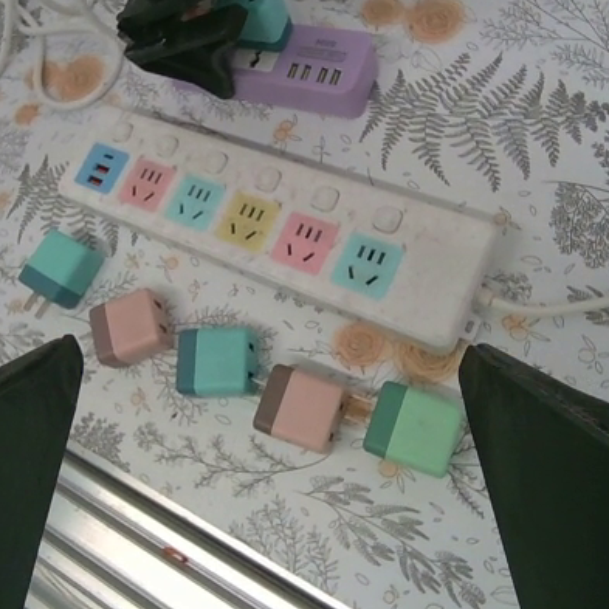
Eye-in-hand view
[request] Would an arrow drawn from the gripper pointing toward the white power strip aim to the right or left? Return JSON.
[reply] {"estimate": "right"}
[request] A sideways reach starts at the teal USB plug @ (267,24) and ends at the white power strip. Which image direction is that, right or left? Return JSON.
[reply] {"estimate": "right"}
